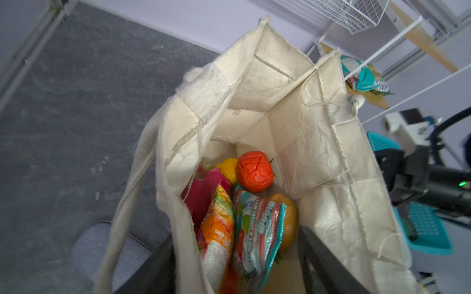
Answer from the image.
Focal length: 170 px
Of the two objects the red-orange crinkled fruit located at (254, 170) and the teal packet located at (257, 229), the farther one from the fingertips is the red-orange crinkled fruit.
To line up with the gripper, the orange packet located at (217, 237) must be moved to the right in this image.
